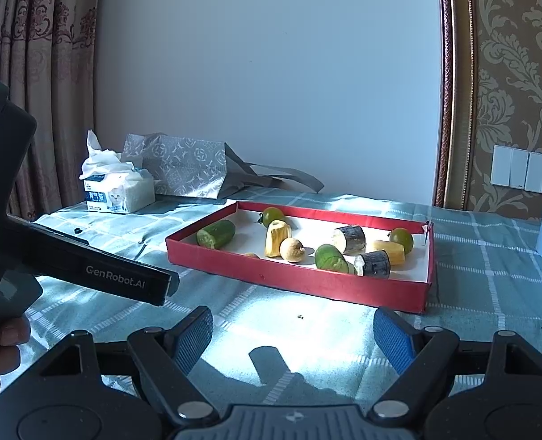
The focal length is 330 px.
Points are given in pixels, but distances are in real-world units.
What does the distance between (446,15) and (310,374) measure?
73.5 centimetres

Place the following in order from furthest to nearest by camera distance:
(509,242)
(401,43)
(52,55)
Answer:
(52,55)
(401,43)
(509,242)

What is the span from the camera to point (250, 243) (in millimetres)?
466

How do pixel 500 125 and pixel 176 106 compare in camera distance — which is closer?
pixel 500 125

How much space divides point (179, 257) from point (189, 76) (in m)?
0.785

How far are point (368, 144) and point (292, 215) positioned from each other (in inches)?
15.46

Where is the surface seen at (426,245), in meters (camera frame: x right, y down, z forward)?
(0.214, 0.034, 0.426)

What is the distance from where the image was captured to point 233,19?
86.6 centimetres

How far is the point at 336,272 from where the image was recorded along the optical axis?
349 millimetres

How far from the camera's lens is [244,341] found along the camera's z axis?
0.275 m

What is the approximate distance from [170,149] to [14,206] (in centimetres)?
71.0

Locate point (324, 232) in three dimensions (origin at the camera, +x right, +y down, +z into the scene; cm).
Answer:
(7.7, 1.8, 48.1)

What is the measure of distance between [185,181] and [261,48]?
0.462 metres

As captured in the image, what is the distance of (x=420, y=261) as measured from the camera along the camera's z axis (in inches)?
15.57

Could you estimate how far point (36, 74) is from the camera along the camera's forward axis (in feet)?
2.773

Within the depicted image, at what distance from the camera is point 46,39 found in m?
0.828

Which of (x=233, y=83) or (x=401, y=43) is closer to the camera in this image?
(x=401, y=43)

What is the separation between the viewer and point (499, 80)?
0.556 m

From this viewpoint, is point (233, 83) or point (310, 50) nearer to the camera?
point (310, 50)

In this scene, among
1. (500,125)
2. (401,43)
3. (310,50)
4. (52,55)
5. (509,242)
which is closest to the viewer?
(509,242)

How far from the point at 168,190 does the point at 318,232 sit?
0.368 metres

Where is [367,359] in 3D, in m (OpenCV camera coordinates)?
(0.077, 0.113, 0.245)

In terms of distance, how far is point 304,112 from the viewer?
860mm
